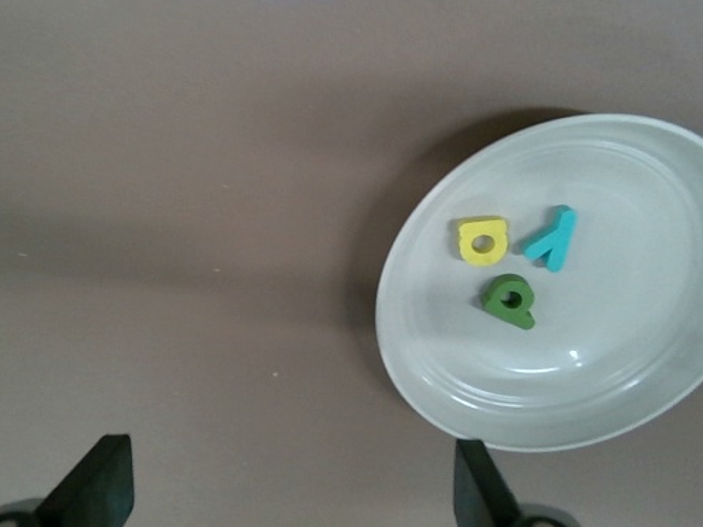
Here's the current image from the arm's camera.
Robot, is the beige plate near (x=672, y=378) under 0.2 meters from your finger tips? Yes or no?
No
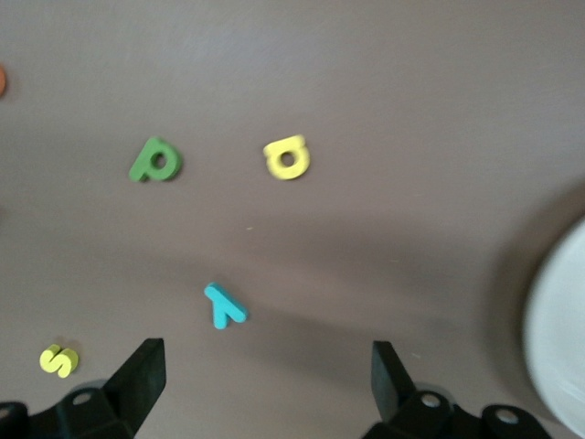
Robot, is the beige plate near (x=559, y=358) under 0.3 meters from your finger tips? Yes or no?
Yes
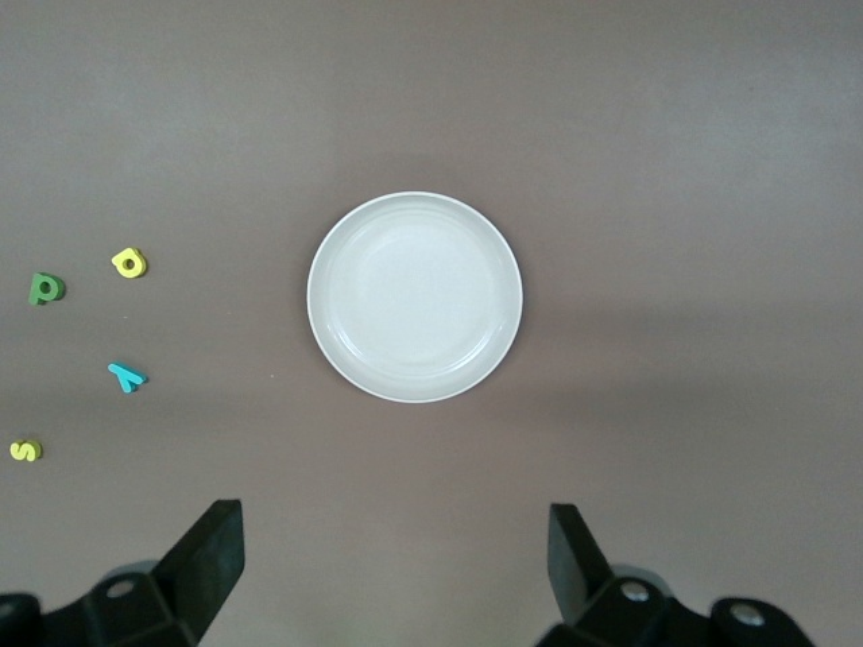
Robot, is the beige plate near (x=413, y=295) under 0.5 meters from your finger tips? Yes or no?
Yes
